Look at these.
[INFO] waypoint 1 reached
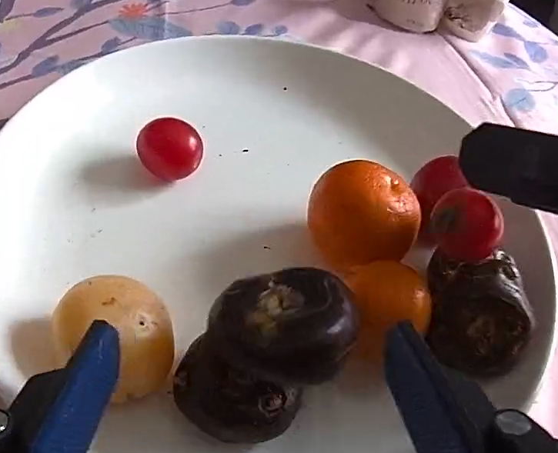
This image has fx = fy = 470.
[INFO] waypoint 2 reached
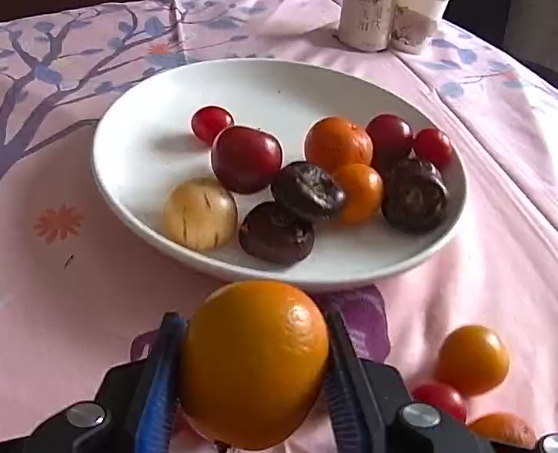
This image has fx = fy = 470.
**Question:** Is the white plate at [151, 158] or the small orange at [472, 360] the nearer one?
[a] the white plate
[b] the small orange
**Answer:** b

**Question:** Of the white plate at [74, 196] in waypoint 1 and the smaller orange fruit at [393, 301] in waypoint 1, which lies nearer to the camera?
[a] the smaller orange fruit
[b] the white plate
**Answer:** a

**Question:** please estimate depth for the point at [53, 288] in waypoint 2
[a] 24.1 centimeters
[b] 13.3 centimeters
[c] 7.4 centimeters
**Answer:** a

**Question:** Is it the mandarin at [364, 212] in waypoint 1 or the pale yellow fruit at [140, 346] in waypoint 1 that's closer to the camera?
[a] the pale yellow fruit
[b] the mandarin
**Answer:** a

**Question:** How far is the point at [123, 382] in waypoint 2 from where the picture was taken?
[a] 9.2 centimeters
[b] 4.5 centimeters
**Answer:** a

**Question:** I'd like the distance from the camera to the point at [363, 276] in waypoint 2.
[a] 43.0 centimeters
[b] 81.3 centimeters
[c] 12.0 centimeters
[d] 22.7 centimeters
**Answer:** d

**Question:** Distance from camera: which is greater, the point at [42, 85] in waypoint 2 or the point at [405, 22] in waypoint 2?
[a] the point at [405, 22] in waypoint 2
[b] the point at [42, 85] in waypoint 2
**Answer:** a

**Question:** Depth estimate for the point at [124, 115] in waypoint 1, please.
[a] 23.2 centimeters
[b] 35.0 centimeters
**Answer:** a

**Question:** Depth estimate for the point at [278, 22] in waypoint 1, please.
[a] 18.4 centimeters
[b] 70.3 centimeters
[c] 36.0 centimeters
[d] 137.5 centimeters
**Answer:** c

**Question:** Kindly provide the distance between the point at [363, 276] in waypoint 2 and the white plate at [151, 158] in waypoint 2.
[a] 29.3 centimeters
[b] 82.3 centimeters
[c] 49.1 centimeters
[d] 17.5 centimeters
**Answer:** d

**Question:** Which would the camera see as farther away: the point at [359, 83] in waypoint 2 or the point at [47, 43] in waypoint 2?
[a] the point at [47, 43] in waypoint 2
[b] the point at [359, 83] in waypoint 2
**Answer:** a

